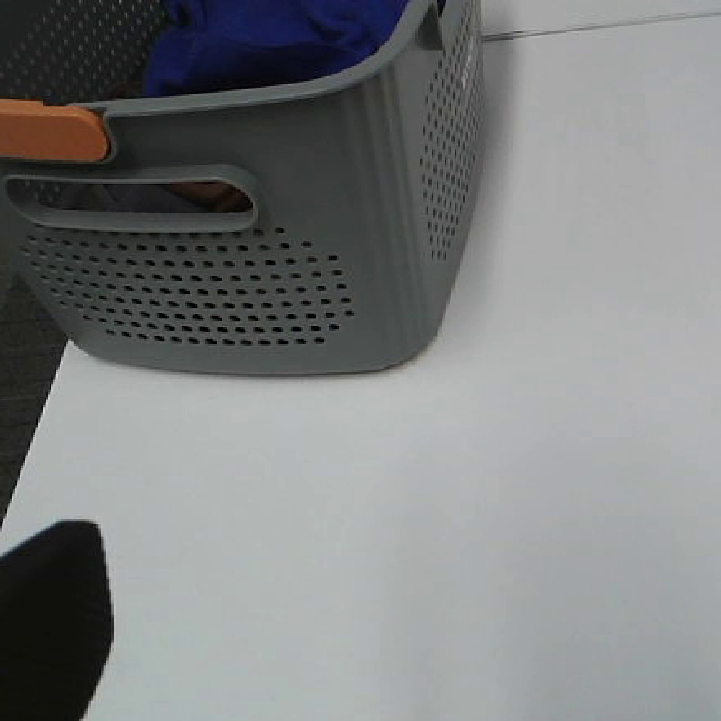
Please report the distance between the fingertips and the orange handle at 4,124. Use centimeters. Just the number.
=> 30.5
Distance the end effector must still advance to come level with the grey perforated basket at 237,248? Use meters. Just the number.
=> 0.281
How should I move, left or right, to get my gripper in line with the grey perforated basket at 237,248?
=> left
